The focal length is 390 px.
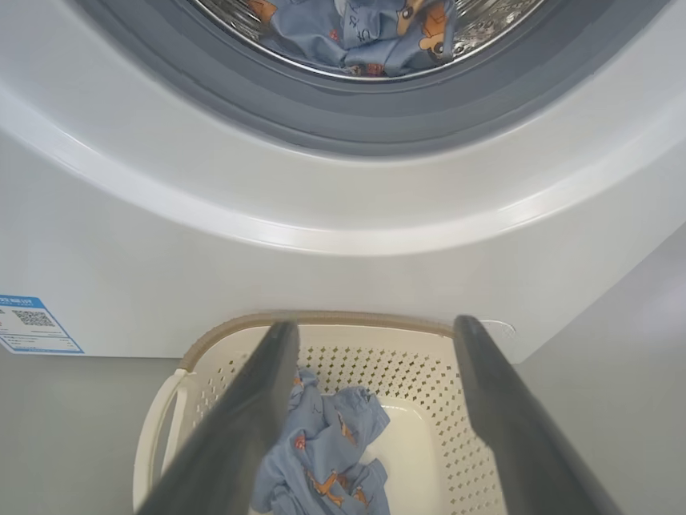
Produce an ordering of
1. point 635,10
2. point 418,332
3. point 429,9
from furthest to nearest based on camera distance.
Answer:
1. point 418,332
2. point 429,9
3. point 635,10

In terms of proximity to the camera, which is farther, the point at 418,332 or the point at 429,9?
the point at 418,332

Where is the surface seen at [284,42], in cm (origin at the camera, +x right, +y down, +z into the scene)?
(-3.9, -14.5, 26.7)

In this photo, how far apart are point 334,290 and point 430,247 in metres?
0.09

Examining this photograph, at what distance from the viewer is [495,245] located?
29.5 cm

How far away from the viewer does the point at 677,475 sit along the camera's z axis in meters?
0.41

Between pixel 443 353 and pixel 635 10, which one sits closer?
pixel 635 10

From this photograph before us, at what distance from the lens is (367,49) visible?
269 millimetres

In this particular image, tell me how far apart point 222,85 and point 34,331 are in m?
0.29

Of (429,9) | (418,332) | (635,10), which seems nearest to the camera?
(635,10)

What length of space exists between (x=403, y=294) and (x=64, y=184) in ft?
0.81

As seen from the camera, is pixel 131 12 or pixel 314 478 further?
pixel 314 478

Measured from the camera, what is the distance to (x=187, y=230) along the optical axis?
26.4 centimetres

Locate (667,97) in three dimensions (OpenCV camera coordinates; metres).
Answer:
(0.199, -0.099, 0.214)

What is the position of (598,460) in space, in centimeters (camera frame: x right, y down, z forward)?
(29.4, 23.5, 41.3)

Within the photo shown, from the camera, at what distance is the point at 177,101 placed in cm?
21.5

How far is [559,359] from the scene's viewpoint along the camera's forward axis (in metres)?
0.49

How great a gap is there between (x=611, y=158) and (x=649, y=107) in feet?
0.12

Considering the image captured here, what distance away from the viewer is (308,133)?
236 millimetres

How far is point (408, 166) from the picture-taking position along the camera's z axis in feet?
0.84

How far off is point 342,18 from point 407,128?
96mm

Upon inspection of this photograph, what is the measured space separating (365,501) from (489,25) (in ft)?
1.29

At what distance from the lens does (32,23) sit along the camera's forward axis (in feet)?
0.59
